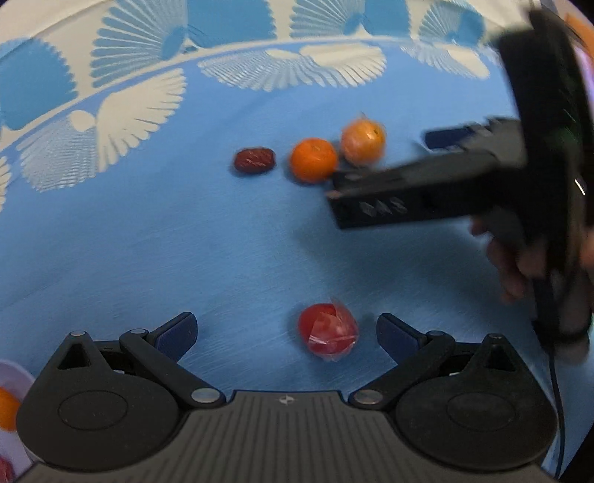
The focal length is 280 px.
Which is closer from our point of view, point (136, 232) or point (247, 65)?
point (136, 232)

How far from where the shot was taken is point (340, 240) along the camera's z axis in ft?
0.599

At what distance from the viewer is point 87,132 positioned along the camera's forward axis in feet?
0.853

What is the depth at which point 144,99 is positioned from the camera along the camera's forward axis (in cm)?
28.2

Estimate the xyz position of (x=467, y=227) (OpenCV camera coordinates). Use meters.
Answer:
(0.141, -0.016, 0.185)

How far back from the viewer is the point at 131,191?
0.213 metres

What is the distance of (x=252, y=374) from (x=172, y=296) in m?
0.072

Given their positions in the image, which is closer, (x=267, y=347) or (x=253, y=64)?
(x=267, y=347)

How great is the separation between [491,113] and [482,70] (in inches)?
7.92

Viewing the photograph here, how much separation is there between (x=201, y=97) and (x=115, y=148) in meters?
0.116

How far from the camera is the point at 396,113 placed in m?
0.254

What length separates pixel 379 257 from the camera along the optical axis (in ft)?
0.577

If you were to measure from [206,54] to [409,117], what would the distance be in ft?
0.954

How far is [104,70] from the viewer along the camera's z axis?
255mm

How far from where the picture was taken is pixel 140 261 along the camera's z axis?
17.9cm

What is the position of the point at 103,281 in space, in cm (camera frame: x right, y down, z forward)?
(-13.8, 2.5, 17.1)

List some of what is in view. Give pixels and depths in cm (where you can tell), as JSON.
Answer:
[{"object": "dark red date", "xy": [254, 160], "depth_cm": 20.5}, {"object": "plate", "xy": [15, 379]}, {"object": "red fruit", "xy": [327, 331], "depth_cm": 13.2}, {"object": "blue cloth", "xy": [149, 242], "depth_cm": 18.7}]
